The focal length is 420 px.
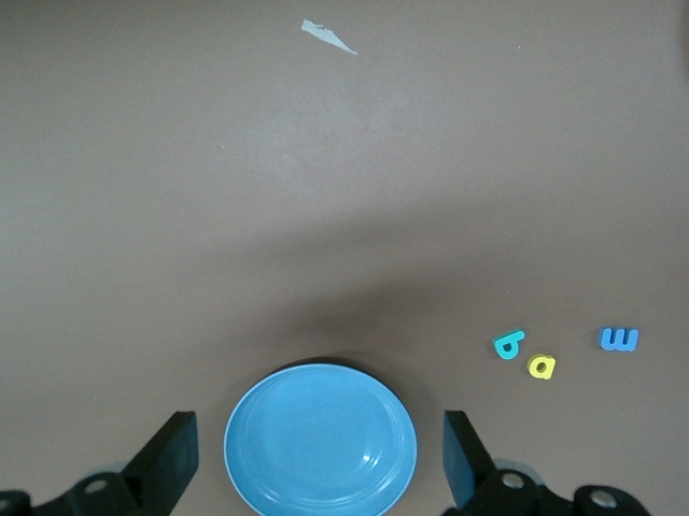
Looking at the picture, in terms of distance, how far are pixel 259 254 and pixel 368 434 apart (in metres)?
0.222

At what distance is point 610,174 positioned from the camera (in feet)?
1.295

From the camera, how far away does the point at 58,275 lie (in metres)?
0.412

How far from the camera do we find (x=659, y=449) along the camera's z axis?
453 mm

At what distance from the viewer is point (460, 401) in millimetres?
441

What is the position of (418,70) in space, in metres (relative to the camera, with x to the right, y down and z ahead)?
(0.064, -0.174, 0.376)

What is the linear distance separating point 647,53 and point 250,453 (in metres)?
0.546

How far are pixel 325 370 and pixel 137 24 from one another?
36.5 cm

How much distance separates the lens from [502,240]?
407 millimetres

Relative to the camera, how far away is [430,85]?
0.378m

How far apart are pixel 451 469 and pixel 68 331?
429mm

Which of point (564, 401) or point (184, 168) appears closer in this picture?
point (184, 168)

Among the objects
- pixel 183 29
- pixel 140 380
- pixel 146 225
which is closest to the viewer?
pixel 183 29

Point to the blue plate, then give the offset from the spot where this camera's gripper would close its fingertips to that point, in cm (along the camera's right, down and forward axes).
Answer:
(320, 441), offset (-1.9, 12.9, 28.0)

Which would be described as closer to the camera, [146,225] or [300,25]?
[300,25]

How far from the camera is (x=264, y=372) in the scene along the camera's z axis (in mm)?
433

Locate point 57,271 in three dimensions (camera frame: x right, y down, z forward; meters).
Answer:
(-0.288, 0.009, 0.411)

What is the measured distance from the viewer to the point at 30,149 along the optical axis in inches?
15.23
